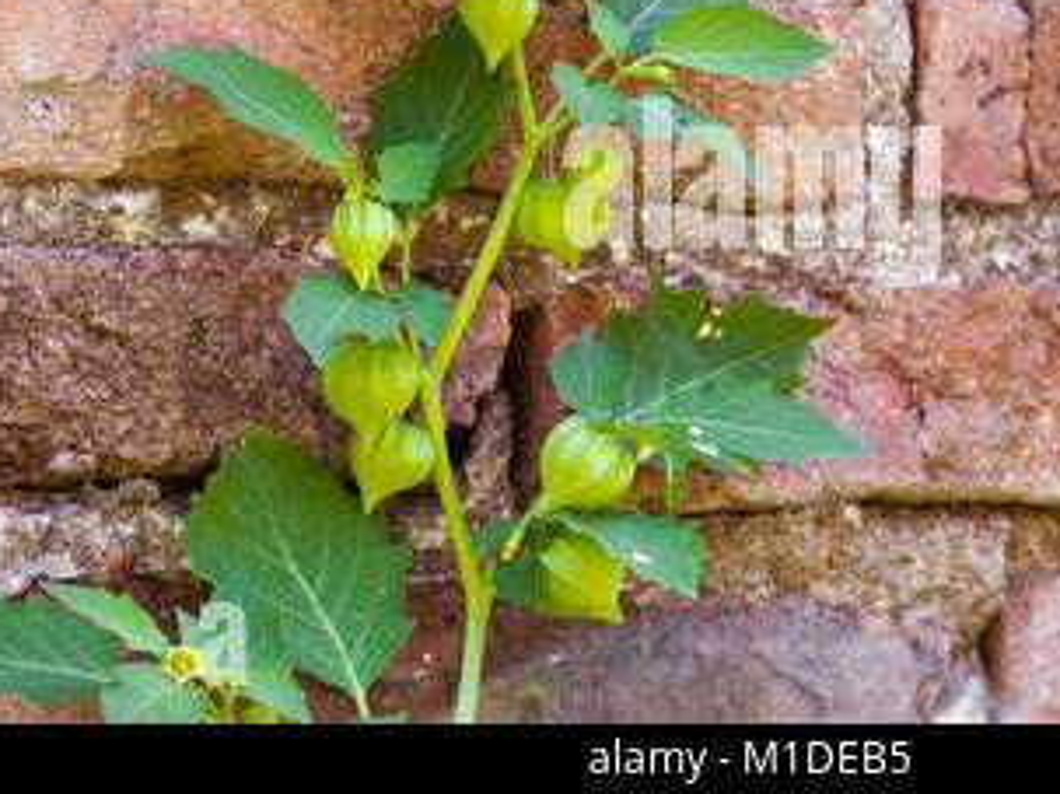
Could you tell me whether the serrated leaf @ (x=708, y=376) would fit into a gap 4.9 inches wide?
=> Yes.
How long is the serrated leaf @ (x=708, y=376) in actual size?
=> My estimate is 4.4 inches.
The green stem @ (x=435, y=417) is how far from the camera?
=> Its depth is about 33.2 inches.
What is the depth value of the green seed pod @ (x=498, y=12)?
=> Depth: 32.8 inches.
